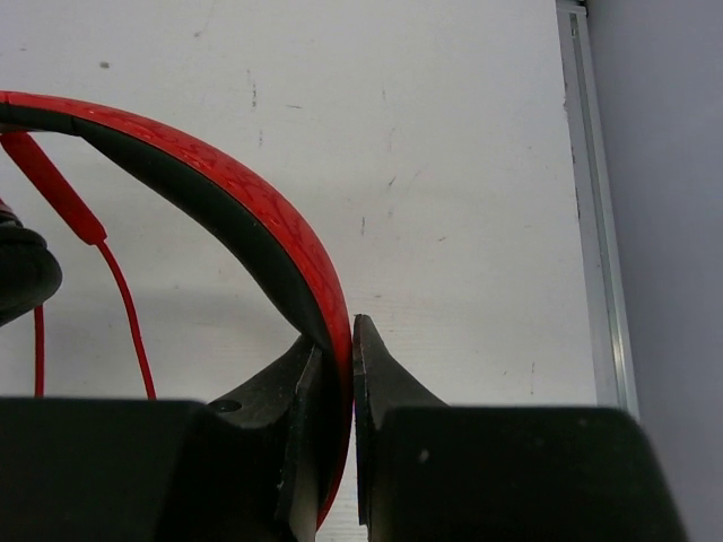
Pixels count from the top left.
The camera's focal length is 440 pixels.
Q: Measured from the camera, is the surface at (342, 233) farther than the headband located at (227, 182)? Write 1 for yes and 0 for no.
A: 1
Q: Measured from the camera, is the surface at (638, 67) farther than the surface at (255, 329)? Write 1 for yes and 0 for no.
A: 1
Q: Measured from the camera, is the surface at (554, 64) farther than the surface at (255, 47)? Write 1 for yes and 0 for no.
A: 1
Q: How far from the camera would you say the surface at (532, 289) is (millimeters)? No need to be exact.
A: 357 millimeters
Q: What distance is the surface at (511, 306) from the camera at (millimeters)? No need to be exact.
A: 350 millimeters
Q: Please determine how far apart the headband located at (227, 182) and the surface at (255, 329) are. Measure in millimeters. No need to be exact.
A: 218 millimeters
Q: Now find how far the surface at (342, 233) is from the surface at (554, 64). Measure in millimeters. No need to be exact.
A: 268 millimeters
